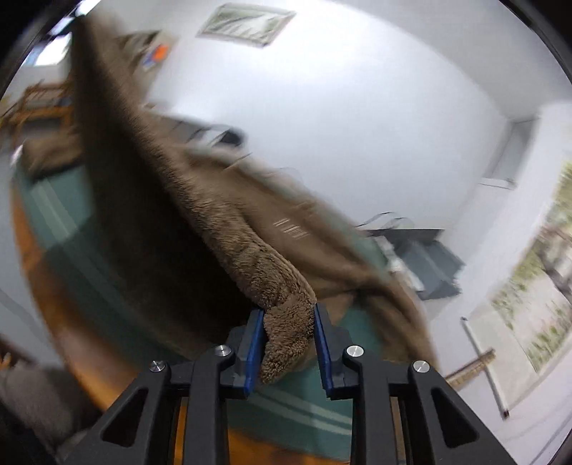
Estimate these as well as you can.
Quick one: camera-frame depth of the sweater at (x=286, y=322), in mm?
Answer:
102 millimetres
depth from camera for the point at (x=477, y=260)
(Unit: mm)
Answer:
1267 millimetres
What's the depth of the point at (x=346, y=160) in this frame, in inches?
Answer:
79.6 inches
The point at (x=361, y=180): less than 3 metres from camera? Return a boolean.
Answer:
true
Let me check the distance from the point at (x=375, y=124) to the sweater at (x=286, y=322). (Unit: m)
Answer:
2.312 metres
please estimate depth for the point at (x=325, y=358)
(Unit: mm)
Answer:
71 millimetres
